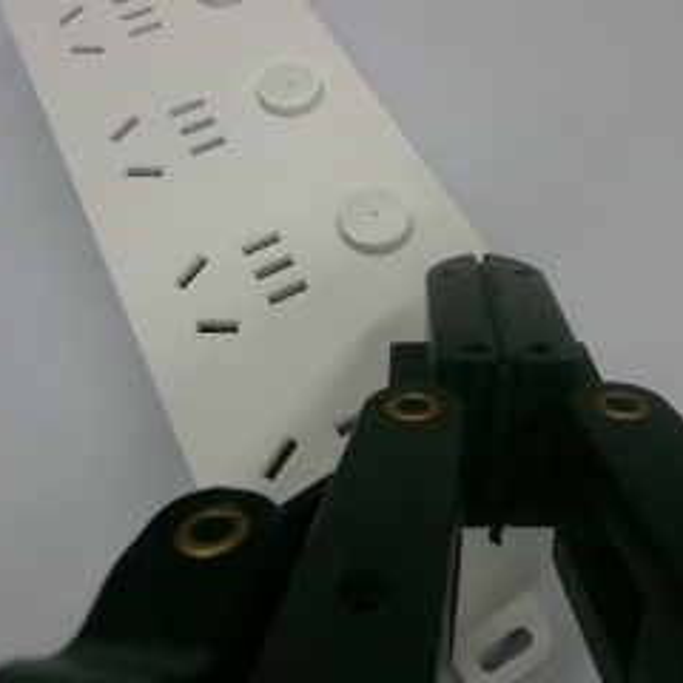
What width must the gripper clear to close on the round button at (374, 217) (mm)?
14

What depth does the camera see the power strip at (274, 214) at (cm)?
12.8

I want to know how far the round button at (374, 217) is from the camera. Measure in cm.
12.6

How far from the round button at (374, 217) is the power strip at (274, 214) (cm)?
2.1

